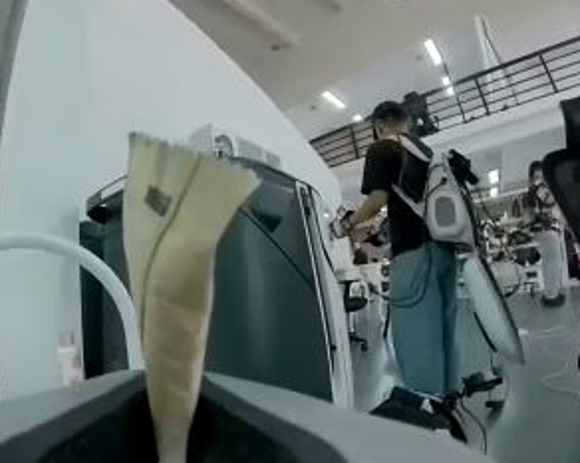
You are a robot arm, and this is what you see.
Which is further off, the point at (314, 86) or the point at (408, 187)? Use a full sentence.
When the point at (314, 86) and the point at (408, 187) are compared by camera distance, the farther is the point at (314, 86).

Which is further off, the point at (437, 249) or the point at (30, 108)? Use a full sentence.
When the point at (437, 249) and the point at (30, 108) are compared by camera distance, the farther is the point at (437, 249).

Which is further off, the point at (422, 120) or the point at (227, 116)? Use a full sentence.
When the point at (422, 120) and the point at (227, 116) are compared by camera distance, the farther is the point at (422, 120).

Find the depth of the point at (414, 308). [cm] Roughly is fine. Use a full sentence.
From the viewpoint of this photo, the point at (414, 308) is 125cm away.

What's the as-the-crow-flies distance from the point at (314, 86) to the point at (437, 249)? [cm] Roughly is fine. Use a full sentence.
The estimated distance from the point at (437, 249) to the point at (314, 86) is 592cm.

